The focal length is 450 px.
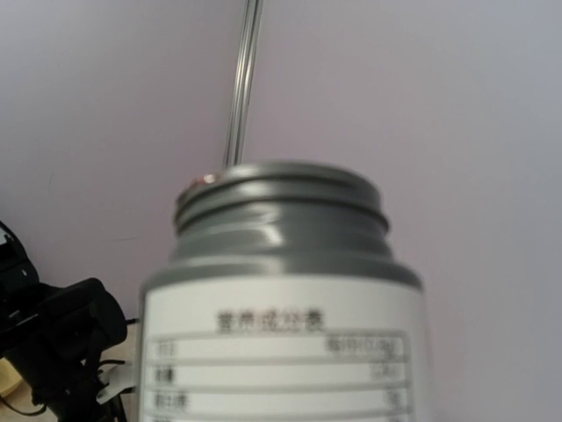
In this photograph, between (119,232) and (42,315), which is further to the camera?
(119,232)

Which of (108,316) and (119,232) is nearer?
(108,316)

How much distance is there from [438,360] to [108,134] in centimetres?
73.6

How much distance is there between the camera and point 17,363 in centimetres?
39.4

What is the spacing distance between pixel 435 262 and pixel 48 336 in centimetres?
54.8

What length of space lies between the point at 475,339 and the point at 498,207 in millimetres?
198

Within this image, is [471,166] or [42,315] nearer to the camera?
[42,315]

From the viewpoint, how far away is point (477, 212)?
629mm

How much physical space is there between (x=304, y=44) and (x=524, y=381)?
738mm

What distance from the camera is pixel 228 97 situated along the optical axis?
3.436 feet

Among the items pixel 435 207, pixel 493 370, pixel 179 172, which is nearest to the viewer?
pixel 493 370

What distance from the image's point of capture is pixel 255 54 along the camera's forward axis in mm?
1023

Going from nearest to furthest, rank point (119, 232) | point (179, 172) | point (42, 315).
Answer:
point (42, 315) → point (119, 232) → point (179, 172)

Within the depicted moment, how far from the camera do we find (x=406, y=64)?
720mm

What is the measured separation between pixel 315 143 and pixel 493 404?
0.562 m

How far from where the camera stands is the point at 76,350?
39.8 cm

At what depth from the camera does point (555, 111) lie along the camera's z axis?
1.778 feet

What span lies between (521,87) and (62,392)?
0.689m

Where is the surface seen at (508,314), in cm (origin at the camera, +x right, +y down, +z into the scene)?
(33.0, 14.6, 58.5)

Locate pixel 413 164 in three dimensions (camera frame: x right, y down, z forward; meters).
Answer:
(0.223, -0.076, 0.713)

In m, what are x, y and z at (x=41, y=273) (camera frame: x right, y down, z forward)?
(-0.459, 0.122, 0.811)

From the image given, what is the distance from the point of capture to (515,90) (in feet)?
1.915

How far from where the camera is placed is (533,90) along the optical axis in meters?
0.564
